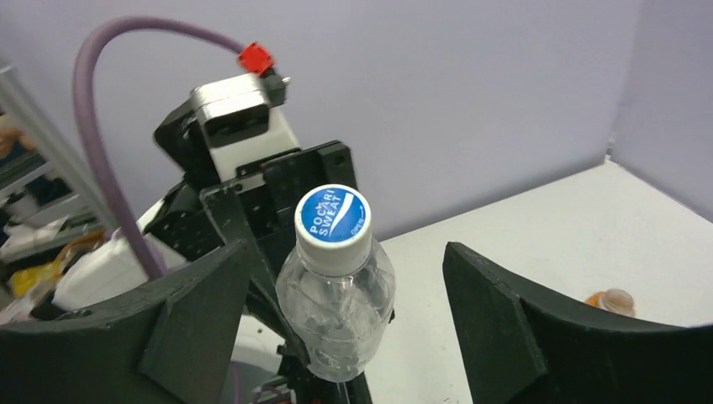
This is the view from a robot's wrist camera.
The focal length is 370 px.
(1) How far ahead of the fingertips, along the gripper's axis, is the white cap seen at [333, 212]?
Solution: 6 mm more.
